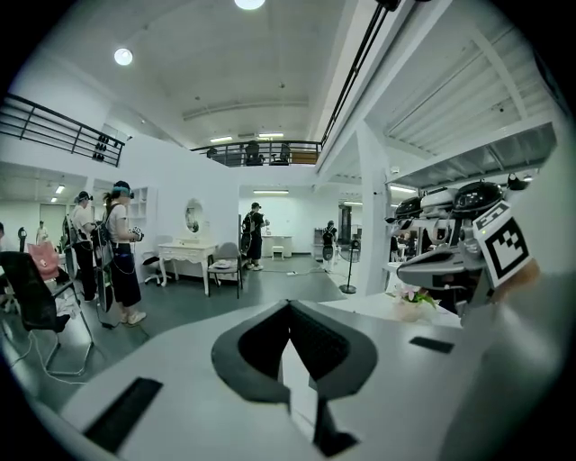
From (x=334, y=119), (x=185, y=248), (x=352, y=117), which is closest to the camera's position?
(x=352, y=117)

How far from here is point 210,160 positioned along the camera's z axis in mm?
2161

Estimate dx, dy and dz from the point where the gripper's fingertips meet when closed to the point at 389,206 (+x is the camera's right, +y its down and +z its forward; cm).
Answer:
(100.5, -31.2, 106.0)

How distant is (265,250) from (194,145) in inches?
270.25

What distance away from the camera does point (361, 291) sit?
1.392 meters

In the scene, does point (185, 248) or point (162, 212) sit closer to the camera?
point (185, 248)

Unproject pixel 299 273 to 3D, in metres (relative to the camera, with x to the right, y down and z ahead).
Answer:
(0.266, 0.967, 3.134)

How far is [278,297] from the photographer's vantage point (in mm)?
2017

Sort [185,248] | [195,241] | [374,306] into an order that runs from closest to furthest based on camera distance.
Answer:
[374,306] → [185,248] → [195,241]

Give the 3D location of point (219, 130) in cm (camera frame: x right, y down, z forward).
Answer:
(-342.8, -511.0, 542.4)

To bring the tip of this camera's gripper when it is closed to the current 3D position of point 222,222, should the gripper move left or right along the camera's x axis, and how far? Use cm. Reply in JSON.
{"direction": "left", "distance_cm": 114.3}

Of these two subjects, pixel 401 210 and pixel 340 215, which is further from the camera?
pixel 340 215

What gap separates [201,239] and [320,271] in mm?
2728

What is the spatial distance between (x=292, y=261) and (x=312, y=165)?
293.5 cm

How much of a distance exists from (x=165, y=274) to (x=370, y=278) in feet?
10.181

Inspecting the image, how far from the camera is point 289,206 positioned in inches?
189.00

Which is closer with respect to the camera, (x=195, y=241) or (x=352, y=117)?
(x=352, y=117)

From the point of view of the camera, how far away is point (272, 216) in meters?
4.777

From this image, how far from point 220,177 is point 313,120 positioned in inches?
176.83

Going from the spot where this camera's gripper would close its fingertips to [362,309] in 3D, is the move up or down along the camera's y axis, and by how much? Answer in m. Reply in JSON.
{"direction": "down", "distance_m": 0.262}

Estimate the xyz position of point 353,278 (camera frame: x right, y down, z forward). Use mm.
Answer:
(1520, 1080, 2910)

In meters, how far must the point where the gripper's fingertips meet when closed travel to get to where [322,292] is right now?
2.418

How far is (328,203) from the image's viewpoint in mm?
4848

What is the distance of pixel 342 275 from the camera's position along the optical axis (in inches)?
124.30

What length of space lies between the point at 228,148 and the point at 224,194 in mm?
2779

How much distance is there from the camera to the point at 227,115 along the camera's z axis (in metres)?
4.583

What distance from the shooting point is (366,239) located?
1.346 m
